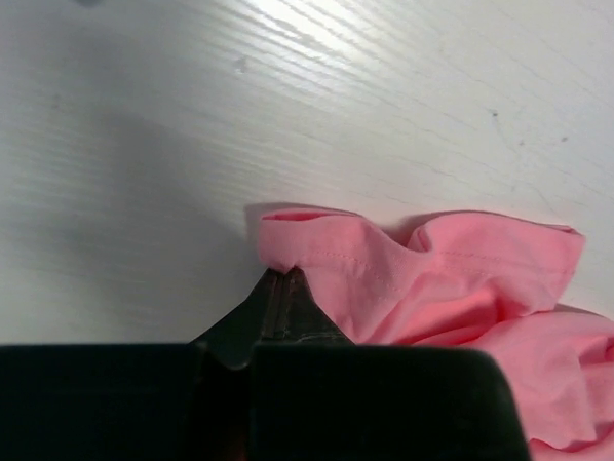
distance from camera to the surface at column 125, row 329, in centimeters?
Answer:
roughly 14.2 centimeters
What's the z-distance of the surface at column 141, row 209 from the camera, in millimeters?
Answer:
roughly 124 millimeters
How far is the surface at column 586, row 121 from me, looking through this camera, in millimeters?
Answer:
roughly 157 millimeters
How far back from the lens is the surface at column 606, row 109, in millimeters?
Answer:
roughly 157 millimeters
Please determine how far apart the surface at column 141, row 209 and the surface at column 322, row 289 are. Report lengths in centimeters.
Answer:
roughly 7.0 centimeters
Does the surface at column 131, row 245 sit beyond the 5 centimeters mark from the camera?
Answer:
yes
